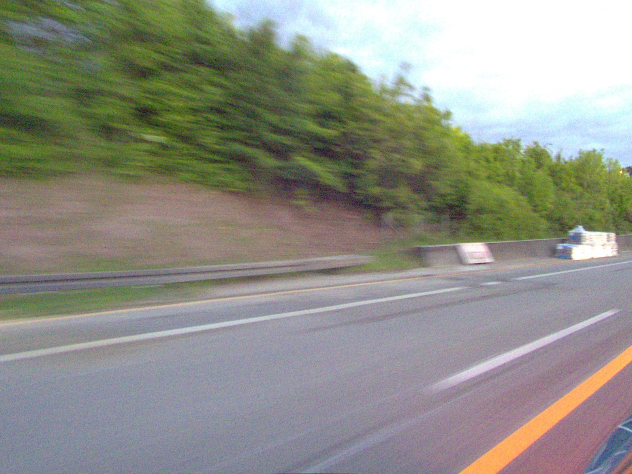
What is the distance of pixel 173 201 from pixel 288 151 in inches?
281

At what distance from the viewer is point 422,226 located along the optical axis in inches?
936

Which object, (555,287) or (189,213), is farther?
(189,213)

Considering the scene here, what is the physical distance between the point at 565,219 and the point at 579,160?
87.5 ft

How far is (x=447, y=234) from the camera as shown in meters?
24.1

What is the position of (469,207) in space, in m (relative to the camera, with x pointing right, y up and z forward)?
(8.75, 1.62, 22.37)

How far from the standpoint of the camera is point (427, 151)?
2040 cm

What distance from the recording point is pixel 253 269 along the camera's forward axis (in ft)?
34.8

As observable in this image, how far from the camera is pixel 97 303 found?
7.59 metres

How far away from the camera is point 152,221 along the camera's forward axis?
46.2 ft

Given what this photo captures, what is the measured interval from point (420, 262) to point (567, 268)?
699cm

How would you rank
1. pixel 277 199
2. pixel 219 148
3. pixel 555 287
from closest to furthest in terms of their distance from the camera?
pixel 555 287 → pixel 219 148 → pixel 277 199

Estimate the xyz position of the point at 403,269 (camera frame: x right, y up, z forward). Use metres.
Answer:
(3.33, -1.22, 14.98)

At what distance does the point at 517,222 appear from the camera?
25.7 metres

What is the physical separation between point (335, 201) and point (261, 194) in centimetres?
499

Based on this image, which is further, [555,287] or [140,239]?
[140,239]

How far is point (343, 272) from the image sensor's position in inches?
527

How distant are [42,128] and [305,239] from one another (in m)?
10.7

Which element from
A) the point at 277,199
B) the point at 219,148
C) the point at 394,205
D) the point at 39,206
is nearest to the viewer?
the point at 39,206

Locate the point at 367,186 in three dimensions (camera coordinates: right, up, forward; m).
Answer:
(2.73, 2.59, 20.93)

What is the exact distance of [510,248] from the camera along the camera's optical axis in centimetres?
2179

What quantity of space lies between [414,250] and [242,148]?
29.2 feet

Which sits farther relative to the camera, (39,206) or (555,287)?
(39,206)
